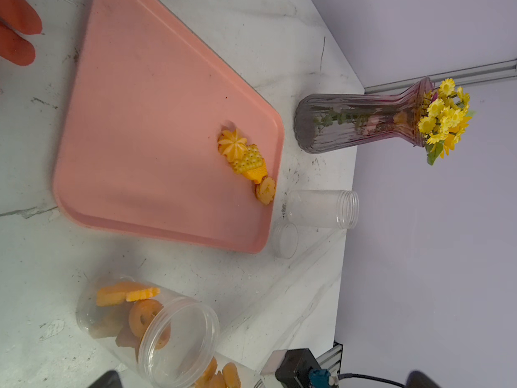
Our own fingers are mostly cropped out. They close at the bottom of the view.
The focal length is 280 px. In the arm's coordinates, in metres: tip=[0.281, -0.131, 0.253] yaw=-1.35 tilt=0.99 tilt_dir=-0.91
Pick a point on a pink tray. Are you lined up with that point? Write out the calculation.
Pink tray: at (145, 178)
Spot straight below the gripper: (39, 275)
Offset right in the picture ≈ 0.096 m
Offset up in the picture ≈ 0.079 m
Picture right, in the arm's axes = (cos(yaw), sin(yaw)) = (cos(-1.35), sin(-1.35)) = (0.219, -0.976)
Picture up, in the arm's axes = (-sin(yaw), cos(yaw)) = (0.976, 0.219)
Move = offset right × picture right + offset up × picture up = 0.096 × (0.219, -0.976) + 0.079 × (0.976, 0.219) = (0.098, -0.076) m
Goal = tip + move = (0.281, -0.131) + (0.098, -0.076) = (0.379, -0.207) m
Distance to move = √(0.098² + (-0.076)²) = 0.124 m
Lined up (within 0.02 m)? 0.124 ≥ 0.02, so no
